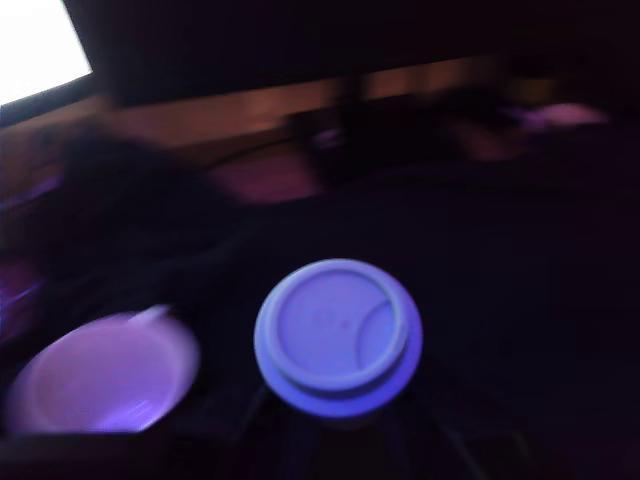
- Which lies at the greater depth: the coffee cup at column 100, row 375 or point column 182, row 133?
- Point column 182, row 133.
- Which lies at the greater depth: point column 51, row 310 or point column 502, row 198?
- Point column 502, row 198.
- Which lies at the greater depth: point column 107, row 62 or point column 209, row 385?
- Point column 107, row 62.
- In the actual world, point column 209, row 385 is how far from the coffee cup at column 100, row 375?
- ~75 millimeters
